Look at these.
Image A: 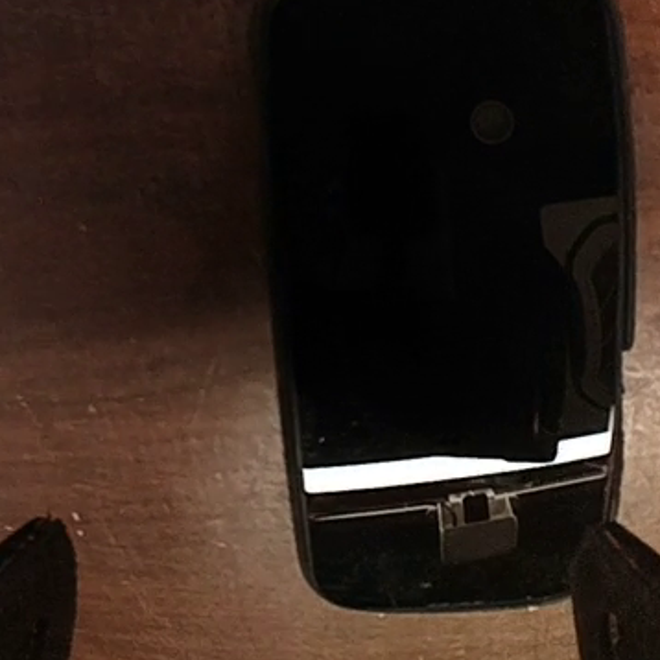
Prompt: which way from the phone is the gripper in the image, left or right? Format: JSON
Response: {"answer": "left"}

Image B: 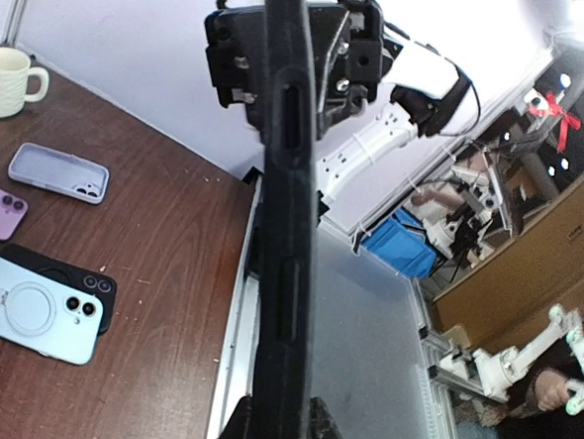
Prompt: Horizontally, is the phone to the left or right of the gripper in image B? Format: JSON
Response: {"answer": "left"}

